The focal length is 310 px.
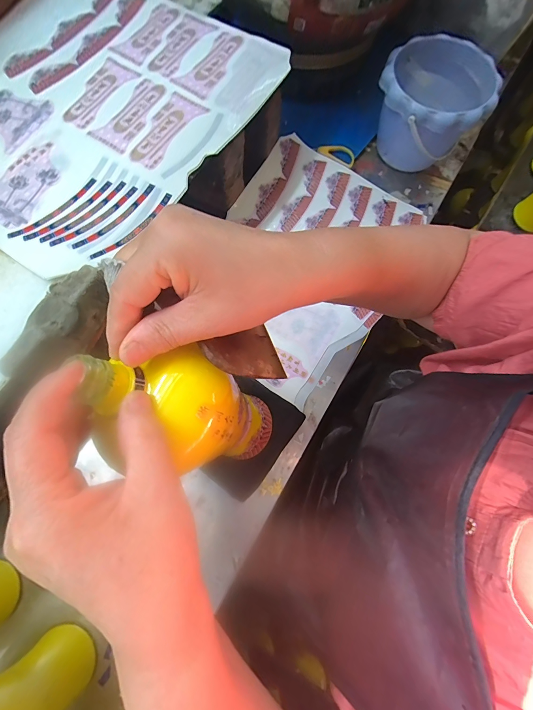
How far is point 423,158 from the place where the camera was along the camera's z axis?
0.469 meters

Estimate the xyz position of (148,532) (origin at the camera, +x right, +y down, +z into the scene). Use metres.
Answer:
(-0.054, 0.081, 0.139)

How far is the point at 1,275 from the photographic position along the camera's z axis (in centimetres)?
31.4

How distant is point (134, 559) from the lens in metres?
0.134

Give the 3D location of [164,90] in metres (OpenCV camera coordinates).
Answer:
(-0.124, -0.322, 0.373)

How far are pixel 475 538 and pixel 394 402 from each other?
0.120 metres

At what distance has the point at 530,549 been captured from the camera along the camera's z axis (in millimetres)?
175

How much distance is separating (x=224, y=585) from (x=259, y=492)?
10.2 centimetres

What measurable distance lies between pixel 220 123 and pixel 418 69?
0.345 m

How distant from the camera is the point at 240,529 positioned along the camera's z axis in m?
0.371

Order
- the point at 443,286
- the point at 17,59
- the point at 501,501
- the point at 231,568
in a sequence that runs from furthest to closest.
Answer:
1. the point at 17,59
2. the point at 231,568
3. the point at 443,286
4. the point at 501,501

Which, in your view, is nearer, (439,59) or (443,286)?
(443,286)

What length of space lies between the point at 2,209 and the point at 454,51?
66.6cm

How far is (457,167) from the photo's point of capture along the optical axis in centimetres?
53.4

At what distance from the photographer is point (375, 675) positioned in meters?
0.207

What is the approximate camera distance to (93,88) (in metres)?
0.375

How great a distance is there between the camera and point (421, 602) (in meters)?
0.196

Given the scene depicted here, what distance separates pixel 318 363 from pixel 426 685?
1.010 feet

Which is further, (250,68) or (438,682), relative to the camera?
(250,68)

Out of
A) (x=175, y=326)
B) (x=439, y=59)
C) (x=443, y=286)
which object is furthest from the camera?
(x=439, y=59)

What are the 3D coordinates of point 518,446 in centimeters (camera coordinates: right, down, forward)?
(16.2, 5.9, 19.7)
